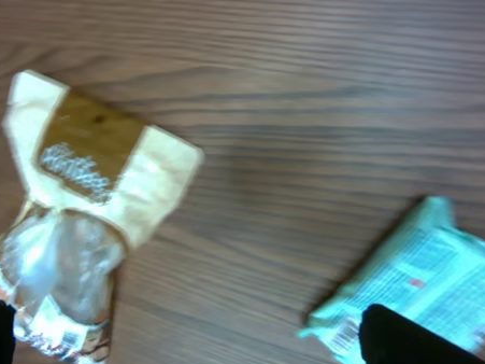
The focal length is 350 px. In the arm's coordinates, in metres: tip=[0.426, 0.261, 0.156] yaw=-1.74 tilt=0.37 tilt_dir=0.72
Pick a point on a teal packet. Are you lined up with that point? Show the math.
Teal packet: at (439, 275)
Where the gripper would land: (263, 199)
Gap right in the image: about 0.103 m
Gap up in the image: about -0.030 m
Image right, in the arm's axes = (cos(yaw), sin(yaw)) = (cos(-1.74), sin(-1.74)) = (-0.168, -0.986)
Image up, in the arm's axes = (-sin(yaw), cos(yaw)) = (0.986, -0.168)
Move = gap right * image right + gap up * image up = 0.103 * (-0.168, -0.986) + (-0.030) * (0.986, -0.168) = (-0.047, -0.097) m
Target = tip + move = (0.426, 0.261) + (-0.047, -0.097) = (0.379, 0.164) m
Distance to move = sqrt((-0.047)^2 + (-0.097)^2) = 0.108 m
Lined up (within 0.02 m)? 0.108 >= 0.02, so no
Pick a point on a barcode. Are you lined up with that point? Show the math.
Barcode: at (345, 337)
Where the gripper would land: (263, 199)
Gap right in the image: about 0.060 m
Gap up in the image: about -0.084 m
Image right, in the arm's axes = (cos(yaw), sin(yaw)) = (cos(-1.74), sin(-1.74)) = (-0.168, -0.986)
Image up, in the arm's axes = (-sin(yaw), cos(yaw)) = (0.986, -0.168)
Move = gap right * image right + gap up * image up = 0.060 * (-0.168, -0.986) + (-0.084) * (0.986, -0.168) = (-0.093, -0.045) m
Target = tip + move = (0.426, 0.261) + (-0.093, -0.045) = (0.333, 0.216) m
Distance to move = sqrt((-0.093)^2 + (-0.045)^2) = 0.103 m
Lined up (within 0.02 m)? 0.103 >= 0.02, so no
